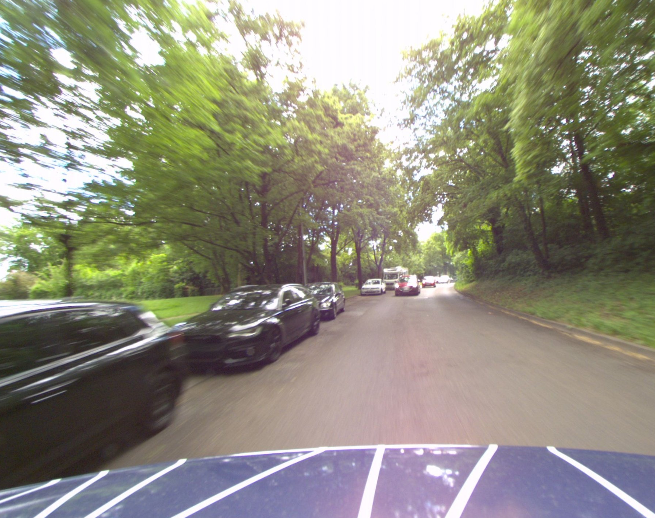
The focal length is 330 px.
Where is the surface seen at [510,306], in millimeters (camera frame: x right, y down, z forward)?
(7483, 1882, 12315)

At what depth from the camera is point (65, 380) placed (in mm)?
2918

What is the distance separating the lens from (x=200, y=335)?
5.87 meters

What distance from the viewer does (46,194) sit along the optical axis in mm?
8719

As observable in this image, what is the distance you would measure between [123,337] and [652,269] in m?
13.7

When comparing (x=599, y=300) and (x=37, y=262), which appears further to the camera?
(x=37, y=262)

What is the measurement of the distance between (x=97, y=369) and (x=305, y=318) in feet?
17.5

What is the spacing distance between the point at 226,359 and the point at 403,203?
49.5ft

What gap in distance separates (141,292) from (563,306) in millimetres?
37145

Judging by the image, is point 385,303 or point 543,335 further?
point 385,303

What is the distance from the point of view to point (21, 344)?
2773 mm

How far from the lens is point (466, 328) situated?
8.95 metres

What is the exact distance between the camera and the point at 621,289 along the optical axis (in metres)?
8.78

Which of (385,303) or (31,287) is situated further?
(31,287)

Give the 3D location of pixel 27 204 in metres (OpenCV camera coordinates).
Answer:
(-7.17, -1.28, 9.60)

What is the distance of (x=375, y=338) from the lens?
27.8 ft

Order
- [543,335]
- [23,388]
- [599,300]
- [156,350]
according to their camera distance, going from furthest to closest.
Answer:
[599,300], [543,335], [156,350], [23,388]

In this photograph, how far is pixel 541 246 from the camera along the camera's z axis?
57.4 feet

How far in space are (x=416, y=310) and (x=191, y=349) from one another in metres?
10.8

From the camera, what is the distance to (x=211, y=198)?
13781 millimetres

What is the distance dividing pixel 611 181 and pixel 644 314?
40.7ft

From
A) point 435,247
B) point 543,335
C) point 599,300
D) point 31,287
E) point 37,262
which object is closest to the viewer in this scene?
point 543,335

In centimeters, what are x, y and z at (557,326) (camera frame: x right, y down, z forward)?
(607, 174, 772)
